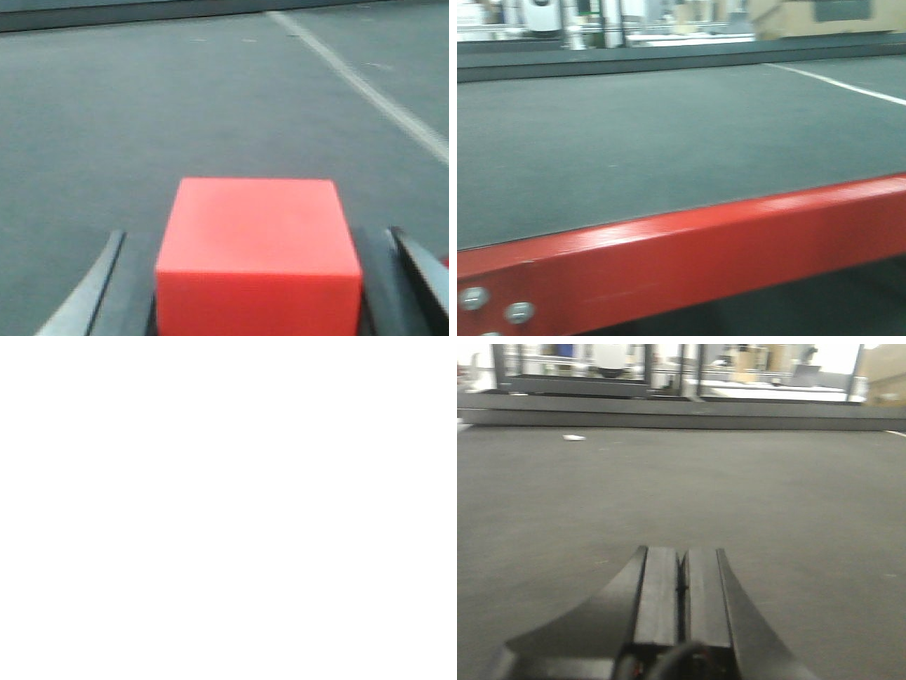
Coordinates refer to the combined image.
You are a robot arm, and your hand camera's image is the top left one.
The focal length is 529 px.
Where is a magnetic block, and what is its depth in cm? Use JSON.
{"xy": [256, 277], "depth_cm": 8.8}
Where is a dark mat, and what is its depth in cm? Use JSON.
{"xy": [121, 116], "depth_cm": 75.6}
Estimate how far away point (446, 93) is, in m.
0.797
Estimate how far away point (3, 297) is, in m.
0.423
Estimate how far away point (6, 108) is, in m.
0.796
